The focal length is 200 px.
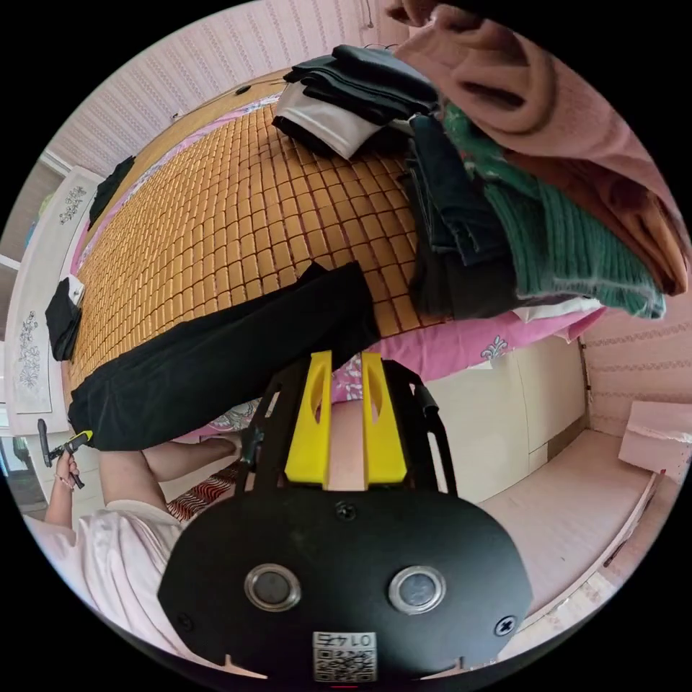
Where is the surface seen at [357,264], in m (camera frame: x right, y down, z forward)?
(0.011, -0.099, 0.214)

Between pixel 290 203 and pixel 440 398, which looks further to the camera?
pixel 440 398

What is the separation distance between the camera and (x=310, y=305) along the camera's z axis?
0.205 metres

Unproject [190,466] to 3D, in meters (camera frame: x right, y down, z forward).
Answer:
(-0.545, 0.388, 0.511)

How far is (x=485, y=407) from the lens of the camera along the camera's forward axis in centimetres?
68.2

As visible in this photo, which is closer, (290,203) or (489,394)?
(290,203)

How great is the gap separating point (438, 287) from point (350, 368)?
0.400ft

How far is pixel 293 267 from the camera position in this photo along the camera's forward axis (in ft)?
0.737

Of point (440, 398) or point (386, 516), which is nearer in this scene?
point (386, 516)

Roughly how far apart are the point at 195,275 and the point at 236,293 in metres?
0.096

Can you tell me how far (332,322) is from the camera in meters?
0.209

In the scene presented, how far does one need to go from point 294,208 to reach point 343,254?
10.7 centimetres

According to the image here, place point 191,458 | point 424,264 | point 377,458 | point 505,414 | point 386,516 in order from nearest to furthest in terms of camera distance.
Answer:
point 386,516, point 377,458, point 424,264, point 191,458, point 505,414

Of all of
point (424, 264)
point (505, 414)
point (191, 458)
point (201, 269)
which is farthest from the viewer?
point (505, 414)

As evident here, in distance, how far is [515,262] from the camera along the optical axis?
105 mm

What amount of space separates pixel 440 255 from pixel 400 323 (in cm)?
8.1

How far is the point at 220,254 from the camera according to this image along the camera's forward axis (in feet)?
0.779

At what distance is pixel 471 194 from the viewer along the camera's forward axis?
0.110m

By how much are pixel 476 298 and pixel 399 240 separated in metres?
0.113

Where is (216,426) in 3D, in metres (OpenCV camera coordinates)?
(-0.193, 0.106, 0.250)

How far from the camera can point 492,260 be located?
5.56 inches

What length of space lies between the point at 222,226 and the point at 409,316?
305mm

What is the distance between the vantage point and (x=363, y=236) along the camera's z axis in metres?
0.218
